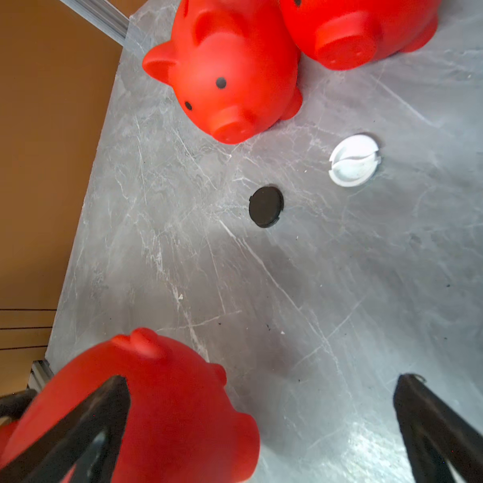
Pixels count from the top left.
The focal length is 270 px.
Check whether the red piggy bank at pixel (x=228, y=61) lies right of the TCP. (yes/no)
no
vertical offset of the red piggy bank at pixel (x=228, y=61) from the tool axis in the gripper's own frame? Tell me briefly.
Go 10 centimeters up.
How deep is the red piggy bank at pixel (x=228, y=61) relative to the fingertips, in the gripper's pointing direction? Tell me briefly.
About 15 centimeters.
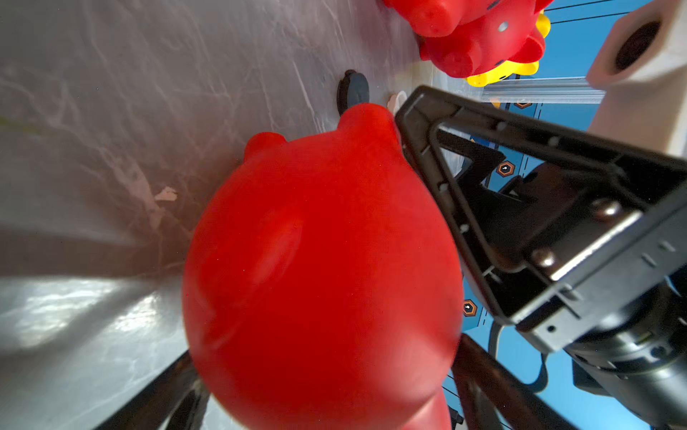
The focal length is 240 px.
Check whether the red piggy bank at pixel (x=502, y=36) lies right of the TCP. (yes/no)
yes
vertical offset of the red piggy bank at pixel (x=502, y=36) from the tool axis in the gripper's own frame? Tell me briefly.
Go 12 centimeters up.
How deep is the red piggy bank at pixel (x=502, y=36) relative to the fingertips, in the gripper's pointing direction? Tell me briefly.
About 18 centimeters.
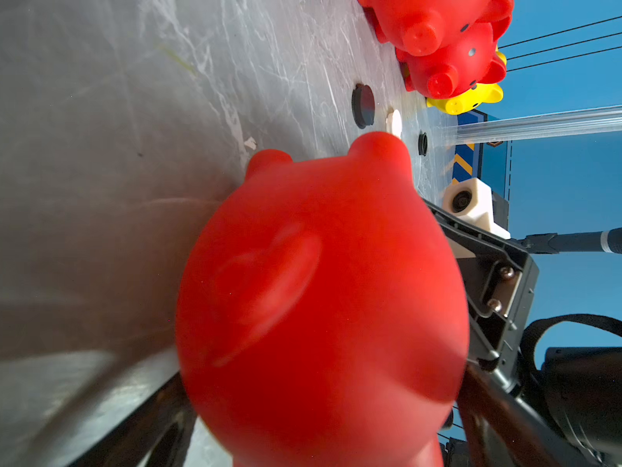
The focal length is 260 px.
Check whether the red piggy bank at pixel (x=420, y=25) lies right of the TCP. (yes/no)
yes
vertical offset of the red piggy bank at pixel (x=420, y=25) from the tool axis in the gripper's own frame? Tell me briefly.
Go 13 centimeters up.
How deep is the red piggy bank at pixel (x=420, y=25) relative to the fingertips, in the gripper's pointing direction? Tell me briefly.
About 18 centimeters.
